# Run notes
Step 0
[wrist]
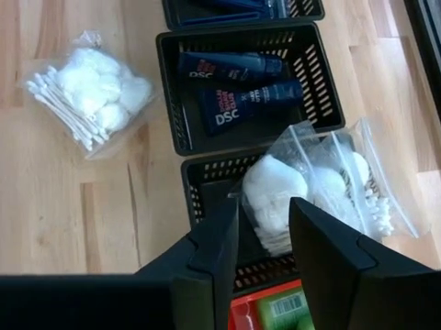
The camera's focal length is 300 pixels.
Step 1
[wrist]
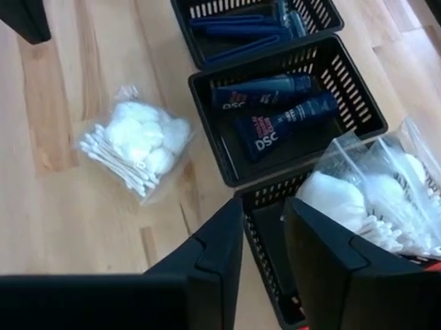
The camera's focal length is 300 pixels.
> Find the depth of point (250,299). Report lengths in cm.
~27.3 centimeters.
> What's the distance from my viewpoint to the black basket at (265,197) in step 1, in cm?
~28.0 centimeters.
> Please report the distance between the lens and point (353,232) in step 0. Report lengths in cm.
~7.5 centimeters.
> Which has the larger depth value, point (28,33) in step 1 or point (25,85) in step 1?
Point (25,85) in step 1.
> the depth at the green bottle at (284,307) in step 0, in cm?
~25.1 centimeters.
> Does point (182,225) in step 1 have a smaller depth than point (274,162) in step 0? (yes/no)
No.
